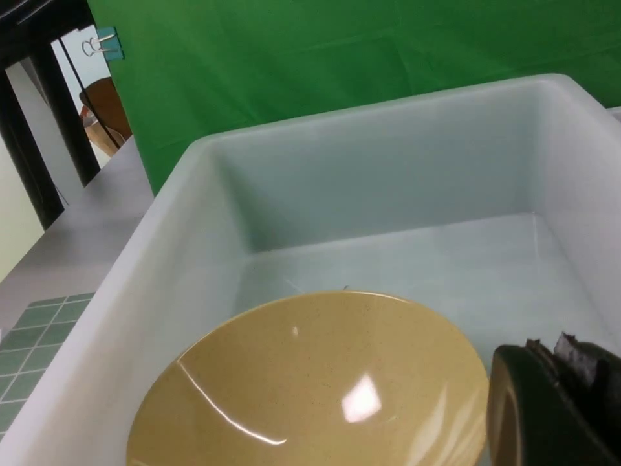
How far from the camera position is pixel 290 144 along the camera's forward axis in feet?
1.986

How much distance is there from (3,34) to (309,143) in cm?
48.8

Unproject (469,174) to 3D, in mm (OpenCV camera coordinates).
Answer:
(169, -62, 618)

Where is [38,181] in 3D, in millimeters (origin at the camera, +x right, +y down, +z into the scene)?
(-464, -88, 1012)

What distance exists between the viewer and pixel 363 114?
0.591m

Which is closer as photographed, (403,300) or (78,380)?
(78,380)

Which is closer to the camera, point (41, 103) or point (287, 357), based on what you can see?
point (287, 357)

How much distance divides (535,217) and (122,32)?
46.6 centimetres

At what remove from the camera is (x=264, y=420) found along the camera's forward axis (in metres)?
0.410

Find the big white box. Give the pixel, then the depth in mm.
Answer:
(165,272), 447 mm

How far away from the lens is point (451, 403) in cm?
36.7

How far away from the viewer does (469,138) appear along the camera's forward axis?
59.7 centimetres

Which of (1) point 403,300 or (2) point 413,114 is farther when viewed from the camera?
(2) point 413,114

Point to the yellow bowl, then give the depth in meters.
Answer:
(307, 382), 0.430 meters

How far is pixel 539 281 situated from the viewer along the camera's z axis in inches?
21.13

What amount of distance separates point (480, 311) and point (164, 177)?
14.65 inches

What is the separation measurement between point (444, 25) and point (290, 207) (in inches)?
9.55

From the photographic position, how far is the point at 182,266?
479mm

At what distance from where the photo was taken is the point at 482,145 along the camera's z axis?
0.601 meters
